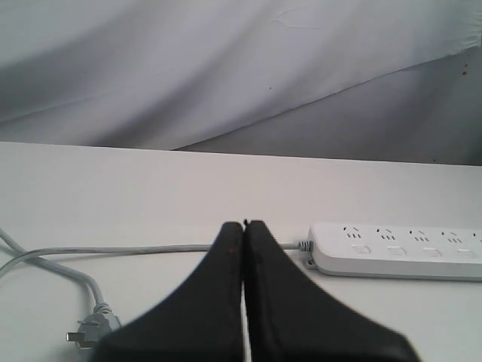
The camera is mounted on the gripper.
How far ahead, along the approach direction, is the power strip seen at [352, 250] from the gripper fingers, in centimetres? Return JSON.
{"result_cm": 25.5}
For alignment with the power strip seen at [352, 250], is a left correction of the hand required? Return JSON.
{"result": false}
